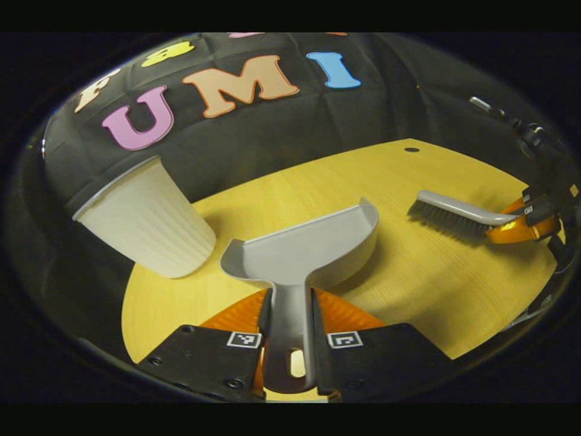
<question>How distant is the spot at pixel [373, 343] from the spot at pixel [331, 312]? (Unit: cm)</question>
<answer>4.0 cm</answer>
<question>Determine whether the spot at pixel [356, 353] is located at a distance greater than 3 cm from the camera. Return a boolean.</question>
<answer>true</answer>
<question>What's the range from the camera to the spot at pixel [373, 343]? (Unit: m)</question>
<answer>0.059 m</answer>
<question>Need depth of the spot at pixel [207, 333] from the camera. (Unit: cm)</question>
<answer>6.7 cm</answer>
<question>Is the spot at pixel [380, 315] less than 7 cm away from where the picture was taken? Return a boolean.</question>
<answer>false</answer>
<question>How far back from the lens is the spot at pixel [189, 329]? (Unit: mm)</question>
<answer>69 mm</answer>
